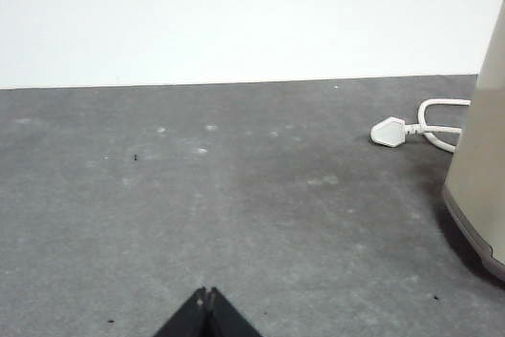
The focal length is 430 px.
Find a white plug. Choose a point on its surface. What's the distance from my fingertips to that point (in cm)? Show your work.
Where the fingertips would meet: at (206, 301), depth ~ 13.3 cm
White plug: at (390, 130), depth ~ 50.4 cm
Ahead = object depth - fingertip depth = 50.4 - 13.3 = 37.1 cm
Right of the fingertips ~ 21.3 cm
Down from the fingertips ~ -12.4 cm
Straight-line distance = sqrt(ahead**2 + right**2 + down**2) = sqrt(37.1**2 + 21.3**2 + (-12.4)**2) = 44.5 cm
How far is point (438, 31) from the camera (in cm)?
72.1
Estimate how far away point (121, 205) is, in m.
0.397
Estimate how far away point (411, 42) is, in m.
0.725
